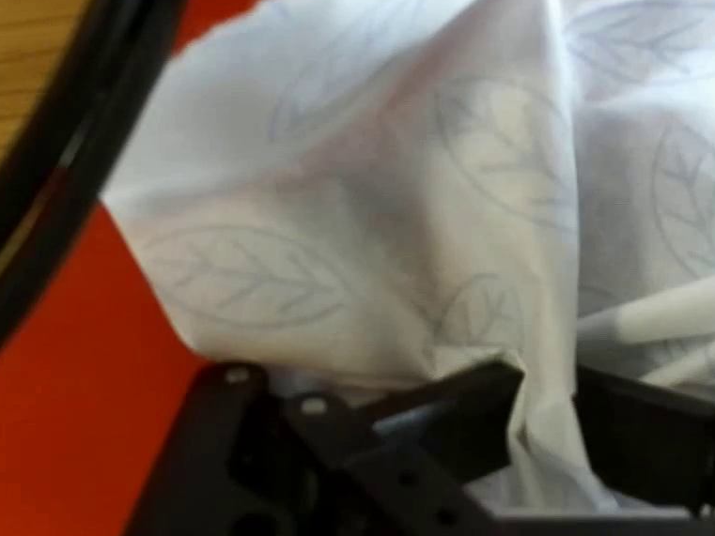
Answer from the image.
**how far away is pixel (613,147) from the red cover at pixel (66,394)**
12.3 cm

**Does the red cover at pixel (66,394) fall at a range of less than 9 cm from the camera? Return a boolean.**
false

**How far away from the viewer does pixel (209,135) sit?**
14.0 cm

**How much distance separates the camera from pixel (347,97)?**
14.3 cm

